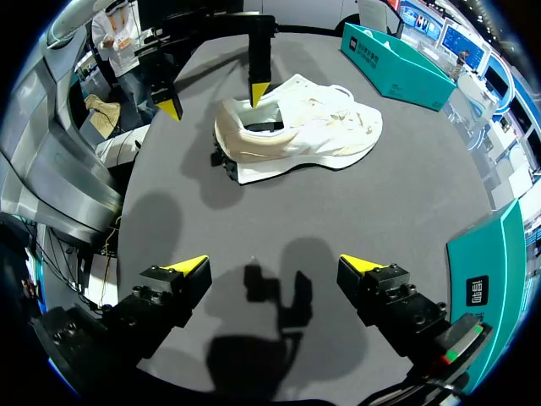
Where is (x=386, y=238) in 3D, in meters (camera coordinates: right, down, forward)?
(0.172, 0.066, 0.230)

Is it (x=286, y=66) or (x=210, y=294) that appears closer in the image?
(x=210, y=294)

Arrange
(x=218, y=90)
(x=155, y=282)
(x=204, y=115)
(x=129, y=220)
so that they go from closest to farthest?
(x=155, y=282), (x=129, y=220), (x=204, y=115), (x=218, y=90)

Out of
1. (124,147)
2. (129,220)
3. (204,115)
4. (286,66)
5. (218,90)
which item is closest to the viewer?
(129,220)

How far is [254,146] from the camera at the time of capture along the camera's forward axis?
0.695ft

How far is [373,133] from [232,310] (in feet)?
1.115

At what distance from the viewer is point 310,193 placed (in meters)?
0.263

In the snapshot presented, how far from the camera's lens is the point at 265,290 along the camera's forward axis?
20.7 cm

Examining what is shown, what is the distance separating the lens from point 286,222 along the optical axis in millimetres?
245

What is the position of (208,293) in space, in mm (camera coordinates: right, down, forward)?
(-89, 134, 203)

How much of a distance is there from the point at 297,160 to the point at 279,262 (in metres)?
0.147

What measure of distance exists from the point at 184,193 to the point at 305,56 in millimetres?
575

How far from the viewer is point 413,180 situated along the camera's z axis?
0.270 metres

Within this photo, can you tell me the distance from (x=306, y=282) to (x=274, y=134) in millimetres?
190

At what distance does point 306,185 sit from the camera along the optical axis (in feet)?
0.880

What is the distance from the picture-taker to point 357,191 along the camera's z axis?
263mm

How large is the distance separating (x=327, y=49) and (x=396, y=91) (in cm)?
36.1

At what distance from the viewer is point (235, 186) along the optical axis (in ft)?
0.884

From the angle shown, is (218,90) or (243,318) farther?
(218,90)

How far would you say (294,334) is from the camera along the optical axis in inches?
7.07

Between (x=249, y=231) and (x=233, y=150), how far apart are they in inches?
4.31

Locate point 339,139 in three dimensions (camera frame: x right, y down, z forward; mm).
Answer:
(94, -80, 239)
